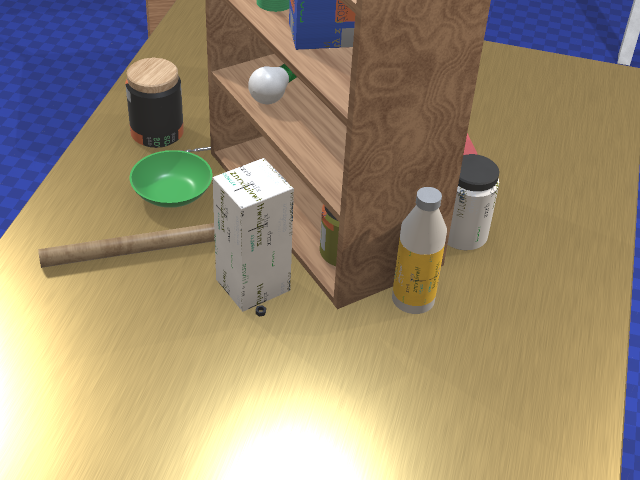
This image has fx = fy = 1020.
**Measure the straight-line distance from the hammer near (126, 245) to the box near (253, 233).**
Straight line: 0.22 m.

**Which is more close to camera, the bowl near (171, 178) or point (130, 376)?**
Point (130, 376) is closer to the camera.

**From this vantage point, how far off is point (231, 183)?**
It's roughly 1.23 m from the lens.

